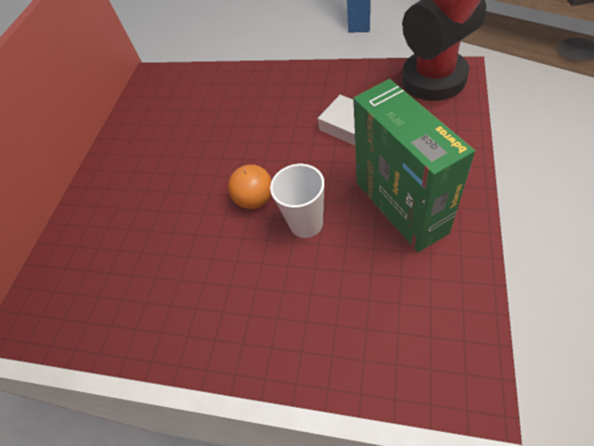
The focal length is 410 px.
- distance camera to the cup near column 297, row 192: 68.9 cm
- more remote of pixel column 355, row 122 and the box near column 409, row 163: pixel column 355, row 122
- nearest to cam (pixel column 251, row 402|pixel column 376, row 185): pixel column 251, row 402
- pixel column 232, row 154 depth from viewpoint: 82.9 cm
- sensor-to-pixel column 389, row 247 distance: 66.5 cm
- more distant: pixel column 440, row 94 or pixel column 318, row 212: pixel column 440, row 94
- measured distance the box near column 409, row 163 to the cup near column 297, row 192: 21.6 cm
